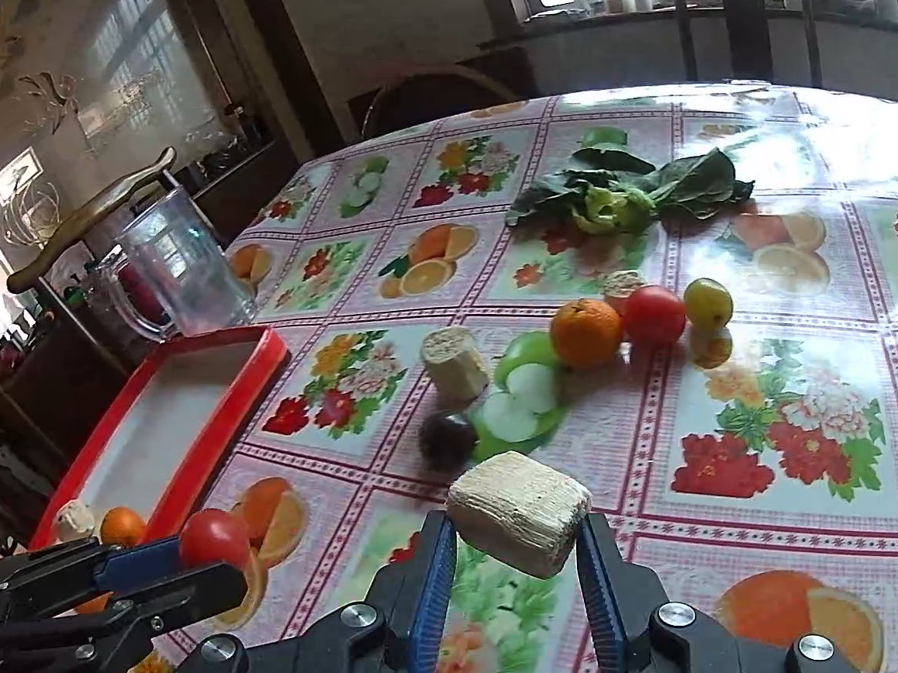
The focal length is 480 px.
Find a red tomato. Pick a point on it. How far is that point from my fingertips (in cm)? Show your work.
Where the fingertips would meet: at (515, 533), depth ~ 12.9 cm
Red tomato: at (653, 311), depth ~ 21.4 cm
Forward = object depth - fingertip depth = 21.4 - 12.9 = 8.5 cm
Right of the fingertips ~ 6.5 cm
Down from the fingertips ~ -7.9 cm
Total distance = sqrt(forward**2 + right**2 + down**2) = sqrt(8.5**2 + 6.5**2 + (-7.9)**2) = 13.3 cm
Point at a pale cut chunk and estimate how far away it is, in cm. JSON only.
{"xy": [515, 510], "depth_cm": 11.0}
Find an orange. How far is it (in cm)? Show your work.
Location: (584, 328)
Edges: (550, 333), (622, 333)
Span in the image = 622 - 550 = 72 px
Real span ~ 3.4 cm
Distance from the camera = focal length * real span / span in the image = 480 * 3.4 / 72 = 22.7 cm
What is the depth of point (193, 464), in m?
0.239
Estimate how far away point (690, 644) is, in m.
0.068
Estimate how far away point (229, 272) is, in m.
0.374
